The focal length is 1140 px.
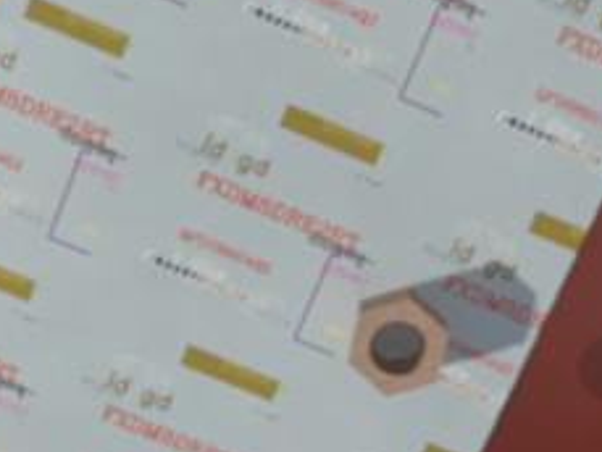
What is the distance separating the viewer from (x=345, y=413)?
0.254 meters

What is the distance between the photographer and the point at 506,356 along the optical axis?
0.816 ft

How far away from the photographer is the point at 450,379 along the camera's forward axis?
251mm

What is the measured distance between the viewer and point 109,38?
239mm

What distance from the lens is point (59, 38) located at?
240 millimetres

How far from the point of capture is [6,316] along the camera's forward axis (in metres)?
0.254

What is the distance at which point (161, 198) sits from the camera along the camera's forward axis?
246 mm

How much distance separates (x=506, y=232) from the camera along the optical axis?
0.243 metres
